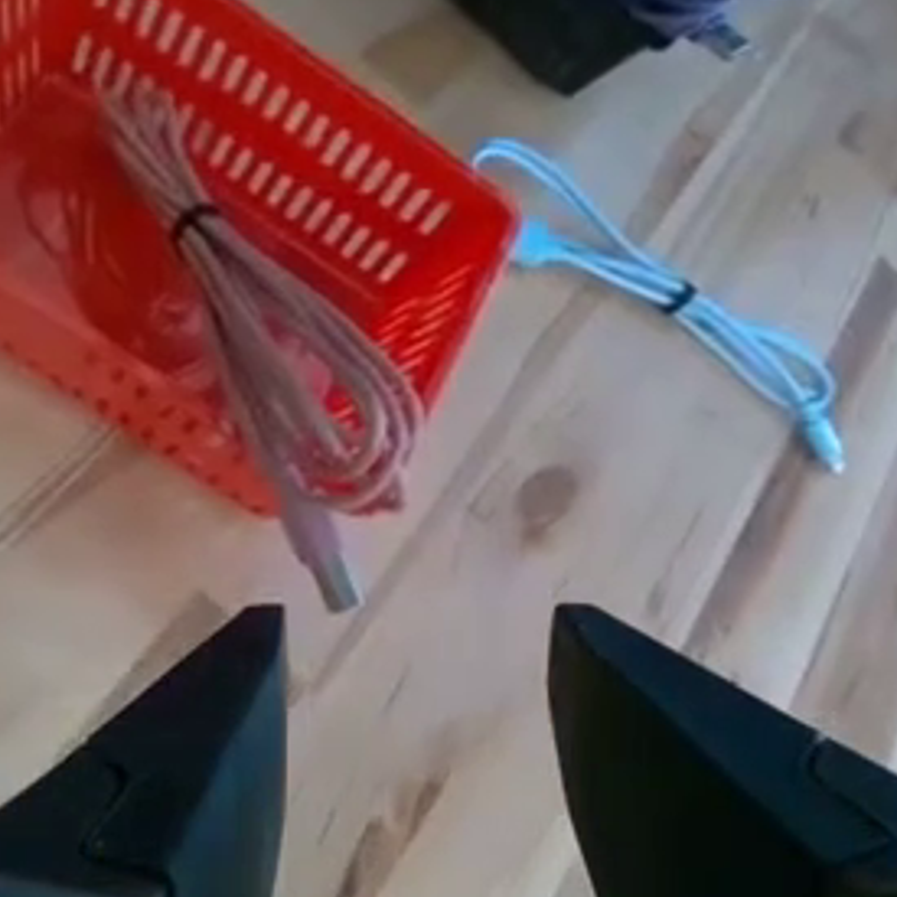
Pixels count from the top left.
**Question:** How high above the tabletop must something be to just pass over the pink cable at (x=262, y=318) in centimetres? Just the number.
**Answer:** 9.6

